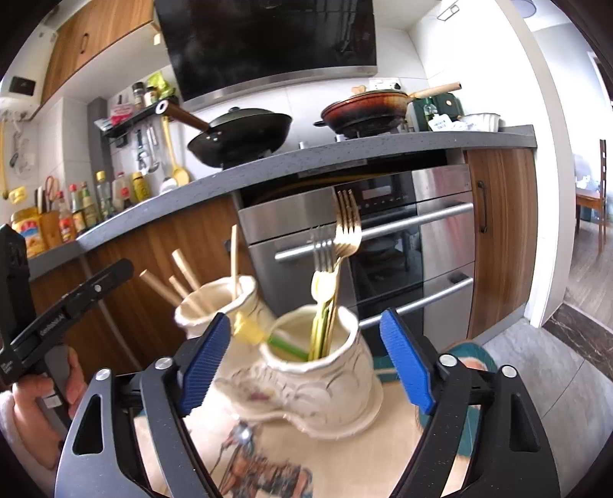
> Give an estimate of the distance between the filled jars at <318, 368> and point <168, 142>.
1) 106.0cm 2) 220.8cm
1)
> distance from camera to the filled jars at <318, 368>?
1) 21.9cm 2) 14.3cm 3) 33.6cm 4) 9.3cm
2)
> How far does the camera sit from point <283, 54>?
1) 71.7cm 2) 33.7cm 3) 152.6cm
1)
